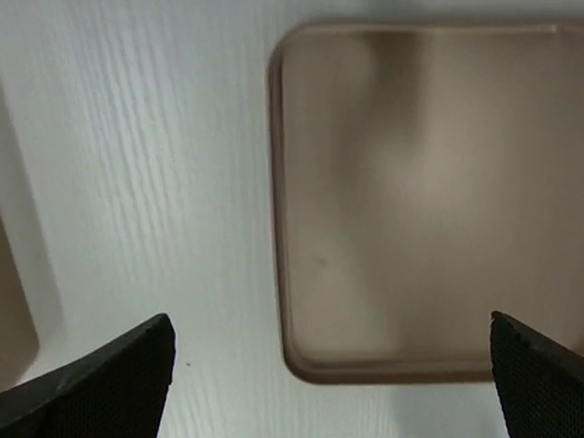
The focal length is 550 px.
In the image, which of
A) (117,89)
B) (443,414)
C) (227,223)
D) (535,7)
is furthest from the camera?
(443,414)

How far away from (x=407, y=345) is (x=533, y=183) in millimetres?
109

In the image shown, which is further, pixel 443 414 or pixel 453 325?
pixel 443 414

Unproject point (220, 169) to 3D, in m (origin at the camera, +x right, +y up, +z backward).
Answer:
(-0.033, 0.023, -0.264)

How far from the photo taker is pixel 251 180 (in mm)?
266

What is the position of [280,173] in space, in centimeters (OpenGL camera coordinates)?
(-0.5, 2.1, -26.2)

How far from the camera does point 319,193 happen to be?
263 mm

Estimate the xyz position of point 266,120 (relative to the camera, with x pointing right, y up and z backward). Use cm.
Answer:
(-1.1, 4.5, -25.4)

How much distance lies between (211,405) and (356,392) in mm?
85

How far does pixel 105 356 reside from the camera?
112mm

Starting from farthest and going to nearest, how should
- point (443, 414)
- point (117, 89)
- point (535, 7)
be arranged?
1. point (443, 414)
2. point (117, 89)
3. point (535, 7)

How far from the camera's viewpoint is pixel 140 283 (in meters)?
0.290

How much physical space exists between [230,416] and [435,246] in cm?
15.9

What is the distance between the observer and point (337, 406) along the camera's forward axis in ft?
1.039

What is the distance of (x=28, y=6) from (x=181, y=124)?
0.078 m

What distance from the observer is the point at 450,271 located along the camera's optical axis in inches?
10.88

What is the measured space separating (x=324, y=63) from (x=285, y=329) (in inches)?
5.49

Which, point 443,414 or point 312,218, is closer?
point 312,218

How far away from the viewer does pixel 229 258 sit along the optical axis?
0.282m

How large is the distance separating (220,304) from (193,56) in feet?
0.413

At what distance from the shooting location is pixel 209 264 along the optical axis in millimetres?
284

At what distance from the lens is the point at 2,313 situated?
271mm

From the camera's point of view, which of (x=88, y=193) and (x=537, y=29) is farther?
(x=88, y=193)
